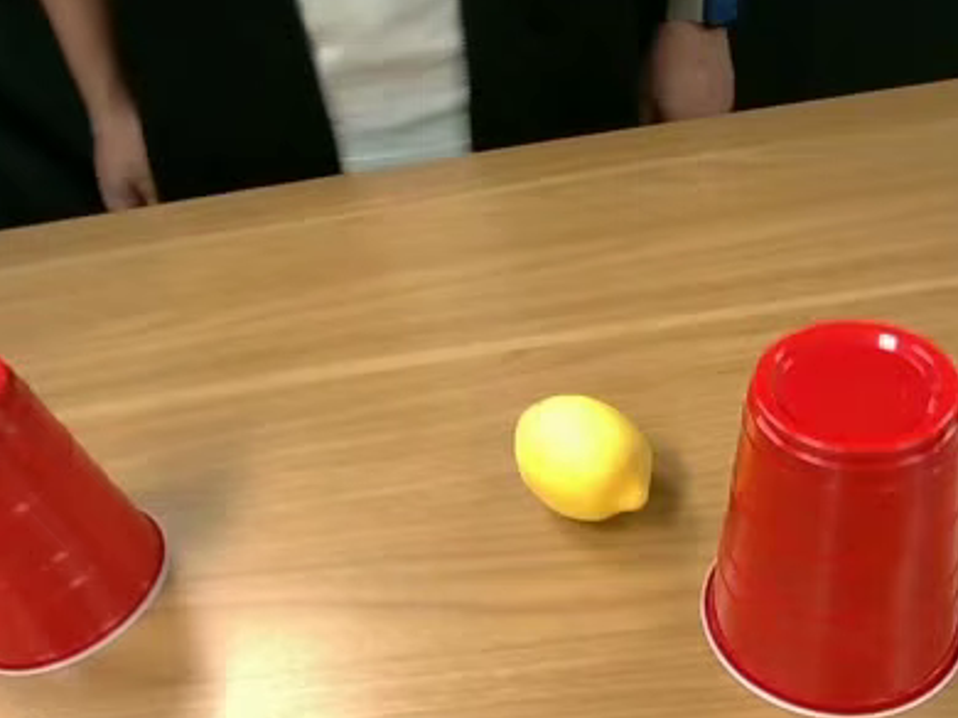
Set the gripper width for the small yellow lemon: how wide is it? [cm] About 5.9cm.
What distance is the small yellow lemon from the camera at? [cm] About 38.7cm.
